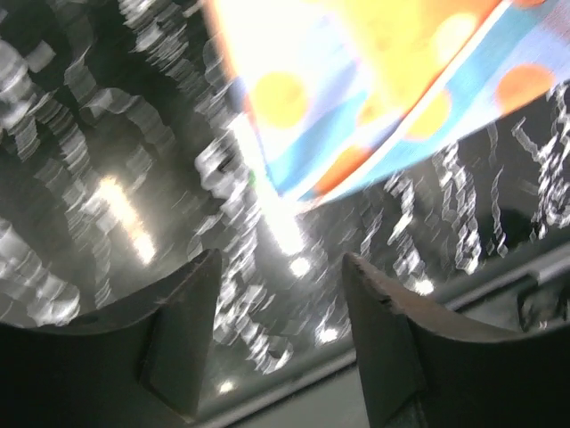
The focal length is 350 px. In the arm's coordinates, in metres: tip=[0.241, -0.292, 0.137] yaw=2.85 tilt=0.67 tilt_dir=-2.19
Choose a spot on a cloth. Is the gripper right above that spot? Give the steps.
Cloth: at (351, 89)
Where the gripper would land: (241, 204)
Offset right in the picture ≈ 0.083 m
Offset up in the picture ≈ 0.088 m
Picture right, in the arm's axes = (cos(yaw), sin(yaw)) = (cos(2.85), sin(2.85)) = (-0.958, 0.287)
Picture up, in the arm's axes = (-sin(yaw), cos(yaw)) = (-0.287, -0.958)
Move = offset right × picture right + offset up × picture up = 0.083 × (-0.958, 0.287) + 0.088 × (-0.287, -0.958) = (-0.105, -0.060) m
Target = tip + move = (0.241, -0.292) + (-0.105, -0.060) = (0.136, -0.352) m
Distance to move = √((-0.105)² + (-0.060)²) = 0.121 m
Lined up (within 0.02 m)? 0.121 ≥ 0.02, so no
